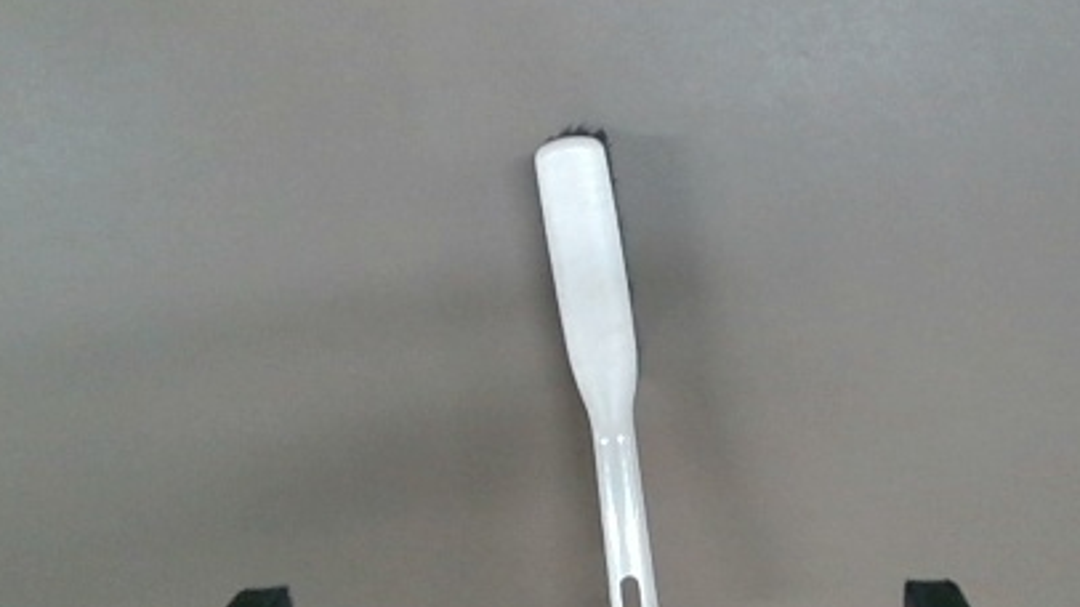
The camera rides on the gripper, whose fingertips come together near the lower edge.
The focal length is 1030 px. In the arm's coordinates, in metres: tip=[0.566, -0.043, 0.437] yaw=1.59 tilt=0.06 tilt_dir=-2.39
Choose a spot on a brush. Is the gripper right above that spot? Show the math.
Brush: at (575, 187)
Spot straight below the gripper: (672, 272)
Gap right in the image: about -0.049 m
Gap up in the image: about 0.052 m
Image right, in the arm's axes = (cos(yaw), sin(yaw)) = (cos(1.59), sin(1.59)) = (-0.019, 1.000)
Image up, in the arm's axes = (-sin(yaw), cos(yaw)) = (-1.000, -0.019)
Move = gap right * image right + gap up * image up = -0.049 * (-0.019, 1.000) + 0.052 * (-1.000, -0.019) = (-0.051, -0.050) m
Target = tip + move = (0.566, -0.043) + (-0.051, -0.050) = (0.515, -0.093) m
Distance to move = sqrt((-0.051)^2 + (-0.050)^2) = 0.071 m
Lined up (within 0.02 m)? 0.071 >= 0.02, so no
